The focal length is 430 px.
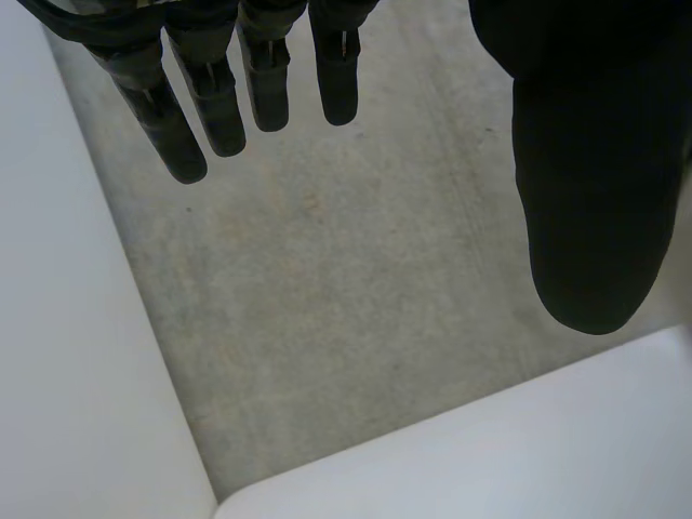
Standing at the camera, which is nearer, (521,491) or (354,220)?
(521,491)

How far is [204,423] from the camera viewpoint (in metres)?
0.707

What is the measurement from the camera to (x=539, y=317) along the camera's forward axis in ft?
2.374

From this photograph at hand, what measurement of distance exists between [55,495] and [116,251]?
14.53 inches

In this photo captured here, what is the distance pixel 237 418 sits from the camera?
709mm

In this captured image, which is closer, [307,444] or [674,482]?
[674,482]

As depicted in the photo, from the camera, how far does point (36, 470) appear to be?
393mm

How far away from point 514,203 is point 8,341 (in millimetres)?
712

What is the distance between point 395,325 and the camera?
0.716 metres

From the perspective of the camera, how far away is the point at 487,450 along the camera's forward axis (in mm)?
558

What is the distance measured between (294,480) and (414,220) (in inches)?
18.26

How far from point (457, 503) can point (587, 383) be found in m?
0.302

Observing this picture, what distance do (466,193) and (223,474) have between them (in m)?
0.626

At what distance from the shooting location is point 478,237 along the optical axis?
0.719 metres

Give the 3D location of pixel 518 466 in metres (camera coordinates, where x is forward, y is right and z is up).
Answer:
(0.502, 0.204, -0.243)

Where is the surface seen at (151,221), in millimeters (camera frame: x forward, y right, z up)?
(699, -323, 69)

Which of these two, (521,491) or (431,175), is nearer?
(521,491)

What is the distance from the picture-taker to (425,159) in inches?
28.11

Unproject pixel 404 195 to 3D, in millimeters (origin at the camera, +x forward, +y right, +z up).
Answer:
(714, 97, 114)

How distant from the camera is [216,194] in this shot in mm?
703

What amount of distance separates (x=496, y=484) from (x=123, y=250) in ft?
2.096
